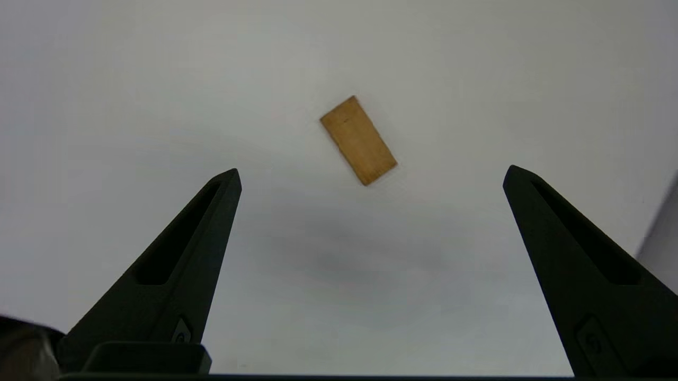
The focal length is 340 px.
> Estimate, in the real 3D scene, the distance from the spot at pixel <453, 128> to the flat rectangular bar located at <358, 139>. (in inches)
Close to 3.6 in.
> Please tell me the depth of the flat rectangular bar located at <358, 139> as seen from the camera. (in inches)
I'd estimate 10.6 in.
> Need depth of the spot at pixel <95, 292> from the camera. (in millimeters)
Approximately 276 mm.
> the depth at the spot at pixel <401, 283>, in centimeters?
30.8 cm, roughly.
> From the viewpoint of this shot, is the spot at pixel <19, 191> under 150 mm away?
no
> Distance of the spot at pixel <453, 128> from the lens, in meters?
The depth is 0.299 m.
